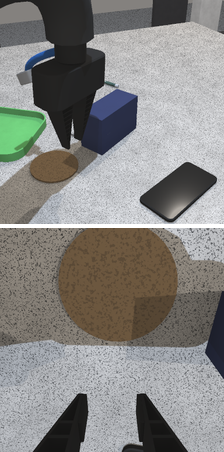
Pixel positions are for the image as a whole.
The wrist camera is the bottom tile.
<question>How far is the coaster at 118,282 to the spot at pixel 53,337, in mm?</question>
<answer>It's about 83 millimetres.</answer>
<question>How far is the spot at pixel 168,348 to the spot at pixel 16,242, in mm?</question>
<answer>It's about 162 millimetres.</answer>
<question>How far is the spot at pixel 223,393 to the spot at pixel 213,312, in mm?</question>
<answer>It's about 95 millimetres.</answer>
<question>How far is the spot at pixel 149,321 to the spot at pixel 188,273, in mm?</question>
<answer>It's about 50 millimetres.</answer>
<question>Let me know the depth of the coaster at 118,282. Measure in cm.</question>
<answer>17.5 centimetres, roughly.</answer>
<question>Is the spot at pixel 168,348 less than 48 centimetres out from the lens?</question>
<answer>Yes.</answer>
